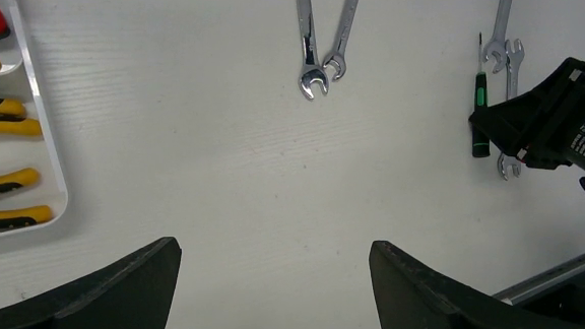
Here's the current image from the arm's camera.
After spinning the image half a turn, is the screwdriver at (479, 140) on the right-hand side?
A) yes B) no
B

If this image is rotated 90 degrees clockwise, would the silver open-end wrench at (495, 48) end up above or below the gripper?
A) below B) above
A

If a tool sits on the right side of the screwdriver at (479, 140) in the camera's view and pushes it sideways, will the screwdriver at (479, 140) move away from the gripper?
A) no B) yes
A

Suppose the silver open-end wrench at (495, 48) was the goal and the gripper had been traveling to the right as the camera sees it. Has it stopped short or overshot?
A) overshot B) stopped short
B

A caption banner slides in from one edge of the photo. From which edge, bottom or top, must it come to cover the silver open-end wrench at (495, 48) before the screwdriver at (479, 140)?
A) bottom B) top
B

